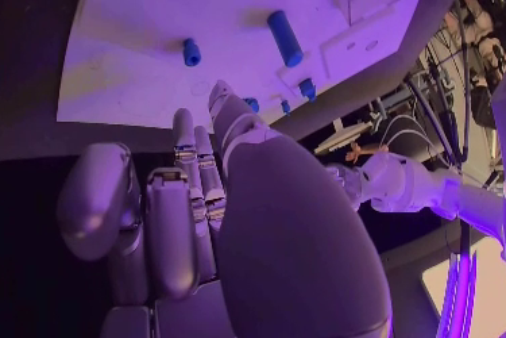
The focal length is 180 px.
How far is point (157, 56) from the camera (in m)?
0.134
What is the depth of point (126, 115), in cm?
18.1
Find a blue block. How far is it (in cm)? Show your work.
Location: (289, 47)
Edges: (273, 13), (296, 64)
Apparent size = √((296 − 273)² + (64 − 13)²) = 56 px
Actual size ≈ 4.1 cm
Depth = focal length × actual size / apparent size = 180 × 4.1 / 56 = 13.2 cm
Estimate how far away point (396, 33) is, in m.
0.209
